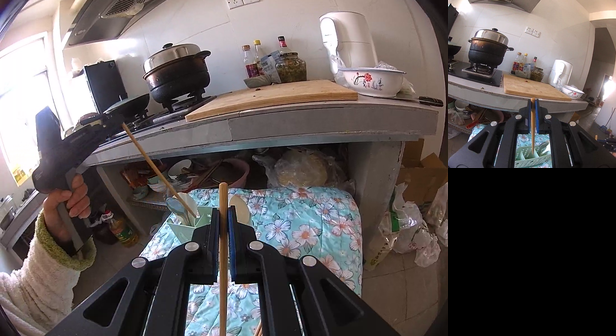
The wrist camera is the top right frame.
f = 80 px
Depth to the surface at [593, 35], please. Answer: I'd estimate 111.2cm.
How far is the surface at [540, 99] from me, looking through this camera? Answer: Looks like 37.7cm.
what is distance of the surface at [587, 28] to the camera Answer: The camera is 101.1cm from the surface at [587, 28].
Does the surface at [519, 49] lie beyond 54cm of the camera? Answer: Yes
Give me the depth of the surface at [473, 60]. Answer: I'd say 36.4cm.
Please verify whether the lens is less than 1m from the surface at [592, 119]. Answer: No
